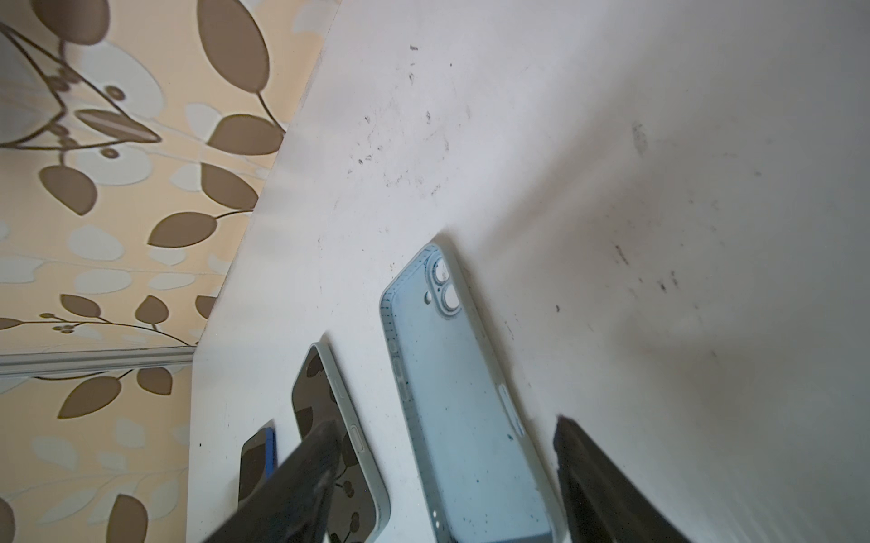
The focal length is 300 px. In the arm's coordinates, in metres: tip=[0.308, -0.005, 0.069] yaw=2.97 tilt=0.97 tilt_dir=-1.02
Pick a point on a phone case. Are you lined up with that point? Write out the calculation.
Phone case: at (487, 491)
Going straight down, the gripper lands at: (539, 406)
Gap right in the image: about -0.029 m
Gap up in the image: about -0.041 m
Image right, in the arm's axes = (cos(yaw), sin(yaw)) = (cos(2.97), sin(2.97)) = (-0.985, 0.171)
Image up, in the arm's axes = (-sin(yaw), cos(yaw)) = (-0.171, -0.985)
Move = gap right * image right + gap up * image up = -0.029 * (-0.985, 0.171) + (-0.041) * (-0.171, -0.985) = (0.036, 0.035) m
Target = tip + move = (0.308, -0.005) + (0.036, 0.035) = (0.344, 0.030) m
Distance to move = sqrt(0.036^2 + 0.035^2) = 0.050 m
Lined up (within 0.02 m)? 0.050 >= 0.02, so no
